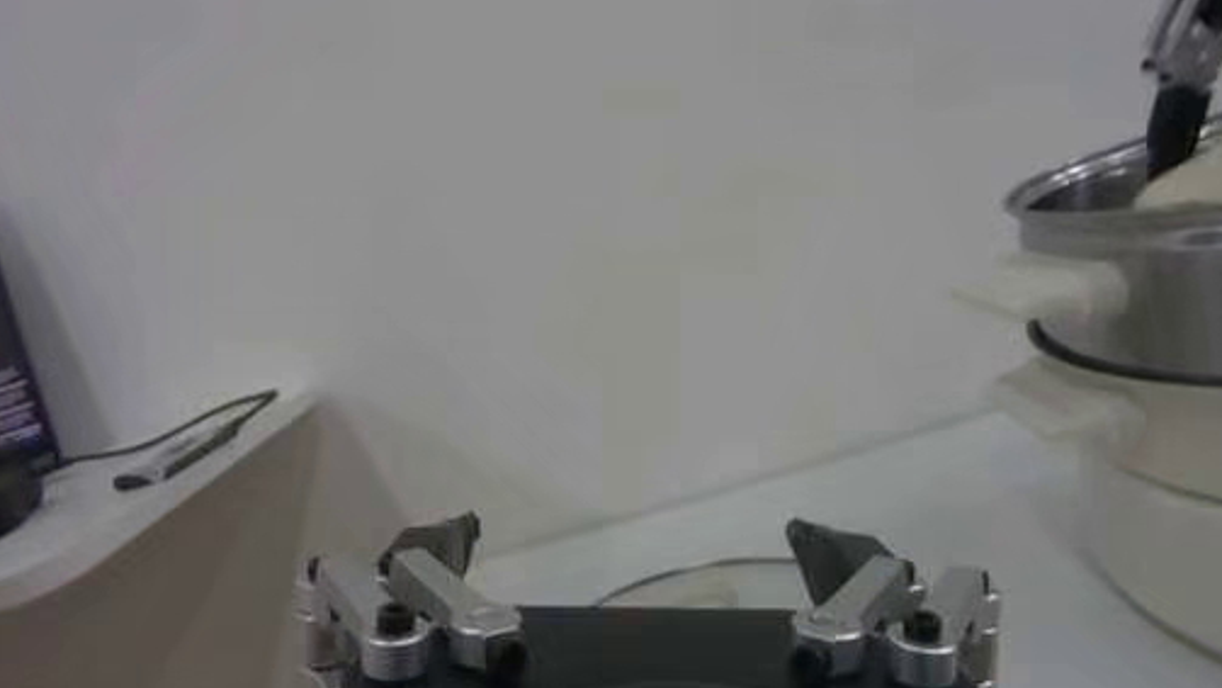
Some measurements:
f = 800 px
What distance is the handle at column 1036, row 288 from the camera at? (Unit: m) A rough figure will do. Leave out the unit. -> 0.36
